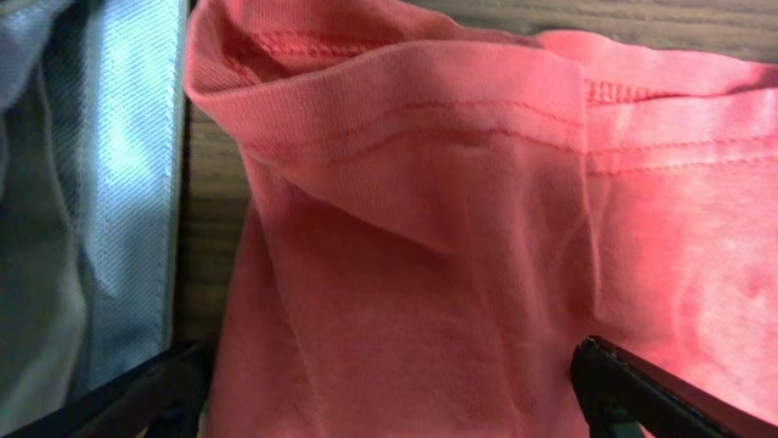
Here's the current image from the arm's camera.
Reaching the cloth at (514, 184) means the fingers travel 3.1cm to the right, 3.7cm up and 2.2cm forward.
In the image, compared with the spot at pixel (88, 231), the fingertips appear lower.
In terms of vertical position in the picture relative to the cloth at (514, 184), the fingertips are further down.
